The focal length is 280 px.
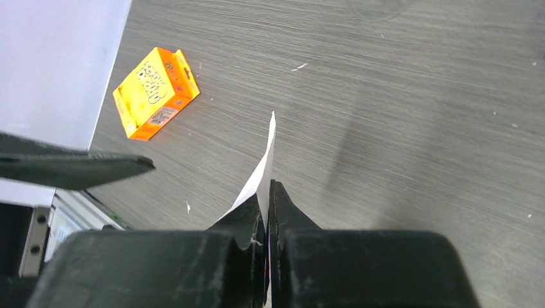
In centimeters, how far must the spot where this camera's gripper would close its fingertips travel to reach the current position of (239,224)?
6.5

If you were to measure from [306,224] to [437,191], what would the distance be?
0.284 meters

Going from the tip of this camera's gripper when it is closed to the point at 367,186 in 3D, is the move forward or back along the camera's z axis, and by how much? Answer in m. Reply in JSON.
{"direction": "forward", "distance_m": 0.195}

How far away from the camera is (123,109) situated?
504 mm

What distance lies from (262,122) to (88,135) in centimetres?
46.4

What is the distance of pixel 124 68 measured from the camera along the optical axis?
57.6cm

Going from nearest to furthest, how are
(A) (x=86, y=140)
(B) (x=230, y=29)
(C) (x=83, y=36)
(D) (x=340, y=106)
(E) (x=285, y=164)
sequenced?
(D) (x=340, y=106) < (E) (x=285, y=164) < (B) (x=230, y=29) < (C) (x=83, y=36) < (A) (x=86, y=140)

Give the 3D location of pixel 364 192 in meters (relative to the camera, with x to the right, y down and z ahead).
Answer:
(0.112, 0.047, 0.346)

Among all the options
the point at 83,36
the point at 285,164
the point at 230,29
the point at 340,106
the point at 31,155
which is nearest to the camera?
the point at 31,155

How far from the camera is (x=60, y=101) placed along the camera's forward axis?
1.917ft

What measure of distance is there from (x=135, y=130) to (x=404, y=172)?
434mm

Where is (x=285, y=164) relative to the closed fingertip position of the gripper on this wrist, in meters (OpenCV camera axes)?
(0.020, -0.003, 0.248)

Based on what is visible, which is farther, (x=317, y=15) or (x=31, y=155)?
(x=317, y=15)

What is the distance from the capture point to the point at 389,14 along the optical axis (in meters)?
0.344

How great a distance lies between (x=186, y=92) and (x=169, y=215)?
0.718 feet

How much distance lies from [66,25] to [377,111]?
61.1 centimetres

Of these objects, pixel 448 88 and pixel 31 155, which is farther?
pixel 448 88

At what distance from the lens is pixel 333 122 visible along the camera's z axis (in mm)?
369

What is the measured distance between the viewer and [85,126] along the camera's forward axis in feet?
2.069

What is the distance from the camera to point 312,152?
0.380 meters

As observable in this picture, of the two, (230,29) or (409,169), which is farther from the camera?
(230,29)

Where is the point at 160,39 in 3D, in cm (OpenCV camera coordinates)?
(-21.7, -22.2, 53.1)

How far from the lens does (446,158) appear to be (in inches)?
12.12

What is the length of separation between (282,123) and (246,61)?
122 millimetres

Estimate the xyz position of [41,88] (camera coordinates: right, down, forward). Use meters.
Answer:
(-0.464, -0.133, 0.548)

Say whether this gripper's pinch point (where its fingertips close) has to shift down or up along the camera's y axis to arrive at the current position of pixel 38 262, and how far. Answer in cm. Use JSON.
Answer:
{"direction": "down", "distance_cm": 5.4}

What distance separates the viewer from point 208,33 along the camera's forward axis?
0.477 metres
